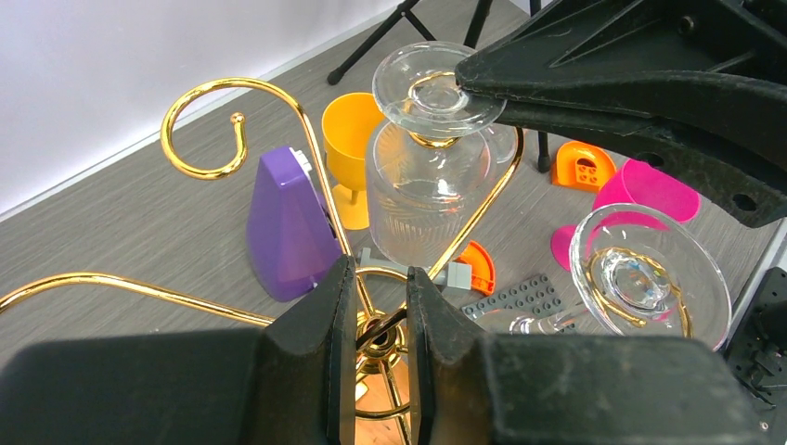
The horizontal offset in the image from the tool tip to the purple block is 0.09 m left.
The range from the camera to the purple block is 0.37 m.
